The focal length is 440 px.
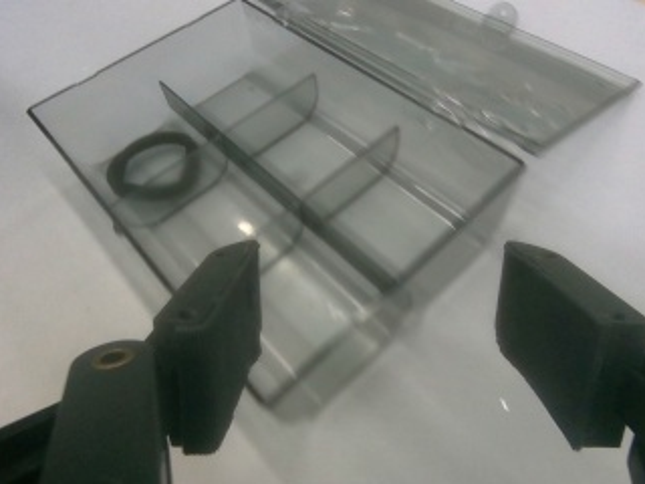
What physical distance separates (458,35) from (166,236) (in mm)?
213

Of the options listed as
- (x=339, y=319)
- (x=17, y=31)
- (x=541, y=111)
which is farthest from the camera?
(x=17, y=31)

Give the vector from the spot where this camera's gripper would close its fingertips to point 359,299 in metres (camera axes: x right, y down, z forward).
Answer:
(0.002, 0.018, 0.072)

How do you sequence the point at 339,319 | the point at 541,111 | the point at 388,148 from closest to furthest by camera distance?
the point at 339,319 < the point at 388,148 < the point at 541,111

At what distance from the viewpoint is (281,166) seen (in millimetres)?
229

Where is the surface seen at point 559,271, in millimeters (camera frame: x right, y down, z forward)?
(45, 6, 81)

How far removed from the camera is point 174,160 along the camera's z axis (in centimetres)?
24.0

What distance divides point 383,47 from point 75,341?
234 millimetres

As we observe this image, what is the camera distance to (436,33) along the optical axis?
0.275 meters

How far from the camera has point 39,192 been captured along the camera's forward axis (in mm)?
241

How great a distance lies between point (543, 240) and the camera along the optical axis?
190mm

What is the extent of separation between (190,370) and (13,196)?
0.232m

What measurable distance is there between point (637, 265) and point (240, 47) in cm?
23.3

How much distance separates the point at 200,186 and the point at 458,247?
13.0 centimetres

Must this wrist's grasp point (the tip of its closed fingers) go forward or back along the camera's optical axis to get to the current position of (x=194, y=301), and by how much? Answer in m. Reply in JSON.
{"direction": "back", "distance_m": 0.037}

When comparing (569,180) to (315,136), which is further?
(315,136)

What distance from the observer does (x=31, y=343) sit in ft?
0.630

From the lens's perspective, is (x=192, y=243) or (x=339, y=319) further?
(x=192, y=243)

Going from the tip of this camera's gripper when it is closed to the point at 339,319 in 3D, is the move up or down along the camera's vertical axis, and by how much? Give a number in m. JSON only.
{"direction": "down", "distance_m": 0.025}

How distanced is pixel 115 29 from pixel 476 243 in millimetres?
297

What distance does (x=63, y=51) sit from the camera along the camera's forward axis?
315mm

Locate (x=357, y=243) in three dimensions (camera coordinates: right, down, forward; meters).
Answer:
(0.016, 0.000, 0.197)

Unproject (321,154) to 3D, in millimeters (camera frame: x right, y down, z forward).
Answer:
(0, -46, 230)

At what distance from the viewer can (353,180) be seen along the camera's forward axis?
7.89 inches

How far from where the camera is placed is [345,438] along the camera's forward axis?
6.15 inches

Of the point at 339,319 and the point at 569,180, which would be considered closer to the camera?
the point at 339,319

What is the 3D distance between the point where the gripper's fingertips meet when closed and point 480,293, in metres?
0.087
